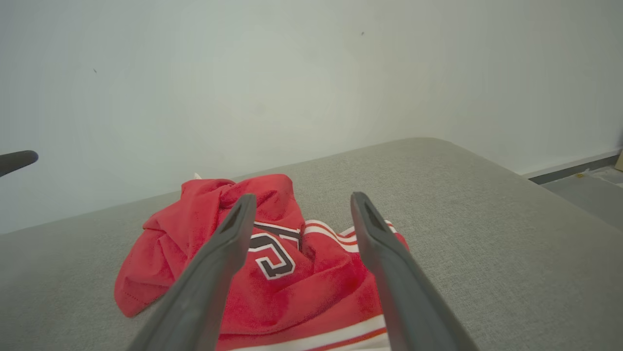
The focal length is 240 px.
Input: Which has the larger depth value, point (256, 282) or point (407, 20)?
Output: It's point (407, 20).
Input: Which has the larger depth value, point (67, 118) or point (220, 309)?
Output: It's point (67, 118).
Input: Which has the larger depth value, point (283, 72) or point (505, 291)?
Output: It's point (283, 72).
Input: What distance separates point (67, 118) from point (505, 291) (millimetres)? A rough figure will do.
Output: About 820 millimetres, straight-line.
Input: Need depth of point (111, 165) from the camera. Give it in millimetres. A rough figure will do.
Output: 572 millimetres or so.
Input: Estimate the distance that separates point (111, 165) and point (407, 20). Give it in millimetres. A rough figure will do.
Output: roughly 774 millimetres
